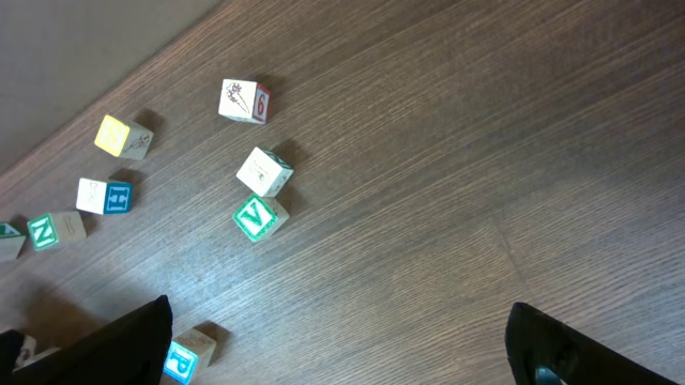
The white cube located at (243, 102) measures 38 mm across.
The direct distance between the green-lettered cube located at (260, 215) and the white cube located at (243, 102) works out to 93 mm.
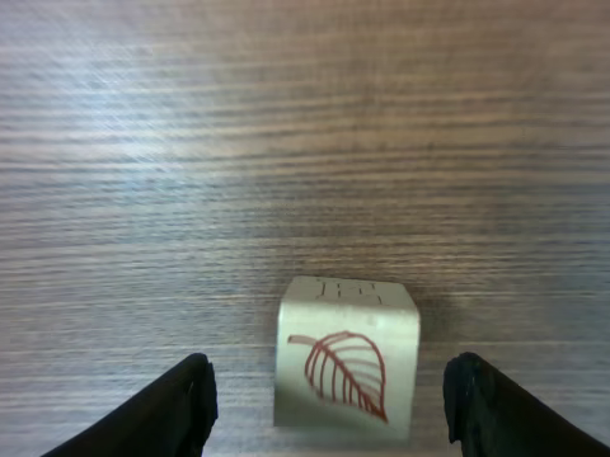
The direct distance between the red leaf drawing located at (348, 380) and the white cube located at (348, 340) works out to 9 mm.
